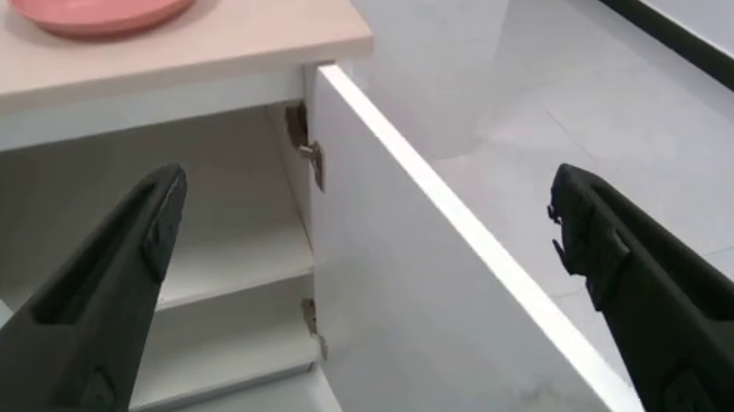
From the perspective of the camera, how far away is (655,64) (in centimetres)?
162.6

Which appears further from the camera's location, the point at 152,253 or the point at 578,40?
the point at 578,40

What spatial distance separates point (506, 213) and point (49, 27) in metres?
1.090

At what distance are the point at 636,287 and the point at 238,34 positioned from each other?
35.4cm

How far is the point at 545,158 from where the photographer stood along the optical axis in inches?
53.82

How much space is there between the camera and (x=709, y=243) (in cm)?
120.8

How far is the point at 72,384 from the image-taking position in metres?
0.065

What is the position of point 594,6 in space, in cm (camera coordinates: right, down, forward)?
(84.5, -74.4, 182.1)

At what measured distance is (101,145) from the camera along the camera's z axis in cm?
75.8

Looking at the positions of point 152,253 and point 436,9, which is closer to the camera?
point 152,253

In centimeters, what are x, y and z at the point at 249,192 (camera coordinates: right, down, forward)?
(-17.8, -2.0, 71.9)

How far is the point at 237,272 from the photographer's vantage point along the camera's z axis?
25.21 inches

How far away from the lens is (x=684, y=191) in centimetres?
130.4

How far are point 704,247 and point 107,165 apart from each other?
1306mm

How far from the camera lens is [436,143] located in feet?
4.417

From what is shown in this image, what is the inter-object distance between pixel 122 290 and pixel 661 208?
4.655ft

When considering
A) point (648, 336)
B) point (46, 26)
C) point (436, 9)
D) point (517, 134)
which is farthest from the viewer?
point (517, 134)
